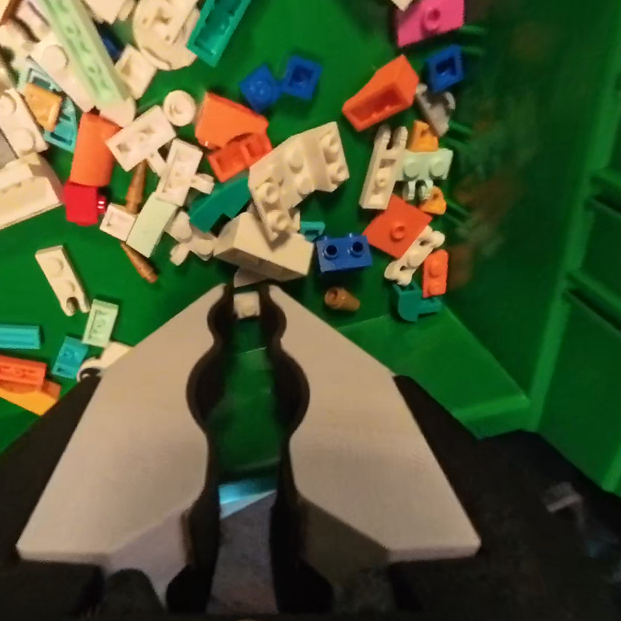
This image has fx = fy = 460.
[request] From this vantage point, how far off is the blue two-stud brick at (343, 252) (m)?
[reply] 0.144 metres
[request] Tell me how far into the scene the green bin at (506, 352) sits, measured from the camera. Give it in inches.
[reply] 5.8 inches
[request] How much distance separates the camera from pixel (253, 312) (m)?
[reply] 0.149 metres
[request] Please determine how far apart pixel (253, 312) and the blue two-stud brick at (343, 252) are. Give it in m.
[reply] 0.034 metres
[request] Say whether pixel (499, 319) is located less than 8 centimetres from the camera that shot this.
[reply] No
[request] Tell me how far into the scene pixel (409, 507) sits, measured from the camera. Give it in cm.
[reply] 7.1 centimetres
